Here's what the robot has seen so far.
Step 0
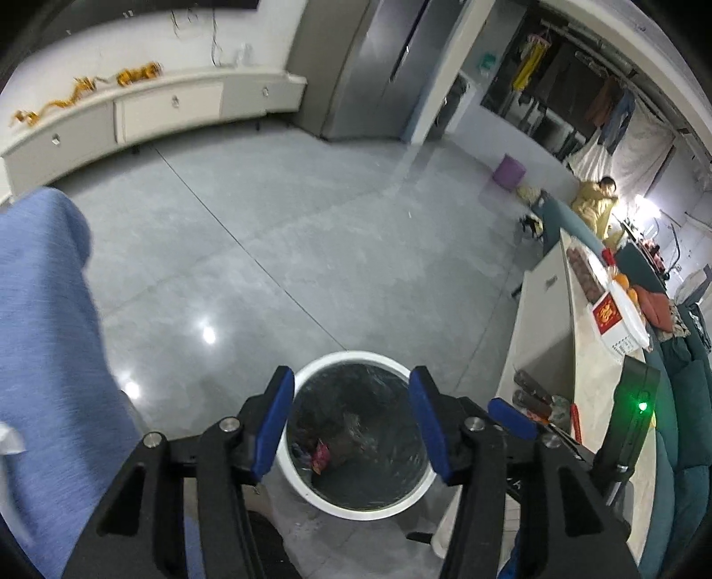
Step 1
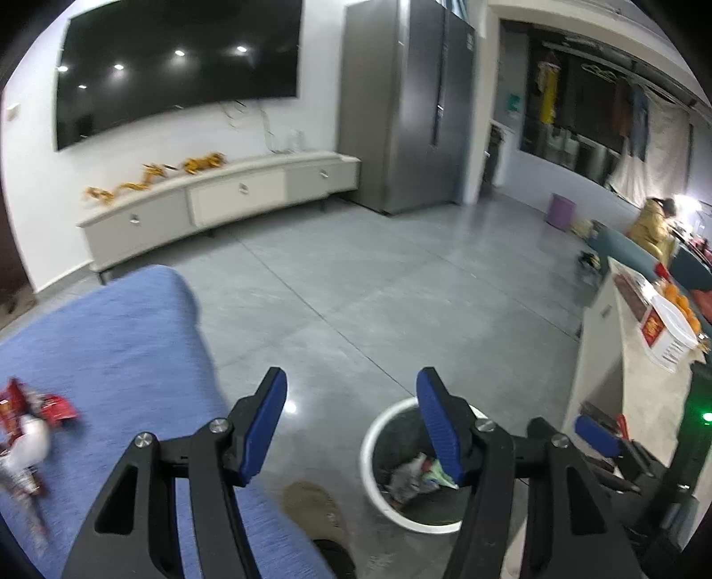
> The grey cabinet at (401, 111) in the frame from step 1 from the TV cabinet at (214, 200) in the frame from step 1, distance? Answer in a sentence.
A string stretched from the grey cabinet at (401, 111) in the frame from step 1 to the TV cabinet at (214, 200) in the frame from step 1 would measure 123.9 cm.
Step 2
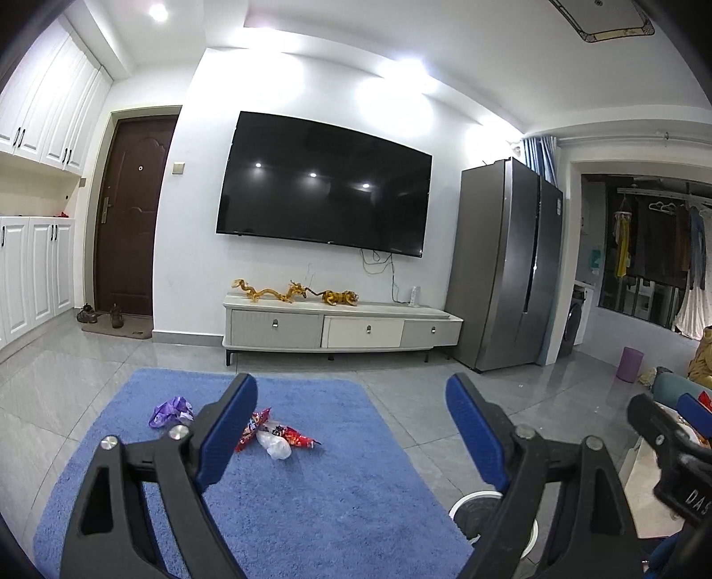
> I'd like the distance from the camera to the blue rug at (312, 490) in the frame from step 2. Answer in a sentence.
The blue rug at (312, 490) in the frame from step 2 is at a depth of 32.8 cm.
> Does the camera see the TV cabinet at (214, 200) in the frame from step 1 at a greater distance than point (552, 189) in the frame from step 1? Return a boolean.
false
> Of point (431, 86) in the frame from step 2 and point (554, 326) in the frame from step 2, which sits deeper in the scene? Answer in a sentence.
Out of point (431, 86) in the frame from step 2 and point (554, 326) in the frame from step 2, the one further from the camera is point (554, 326) in the frame from step 2.
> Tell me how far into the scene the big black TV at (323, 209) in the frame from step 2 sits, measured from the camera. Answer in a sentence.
Along the camera's viewing axis, the big black TV at (323, 209) in the frame from step 2 is 183.1 cm out.
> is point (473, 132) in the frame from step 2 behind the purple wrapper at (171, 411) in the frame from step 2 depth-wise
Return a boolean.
true
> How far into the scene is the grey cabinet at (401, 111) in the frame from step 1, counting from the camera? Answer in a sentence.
The grey cabinet at (401, 111) in the frame from step 1 appears at a camera distance of 139.4 cm.
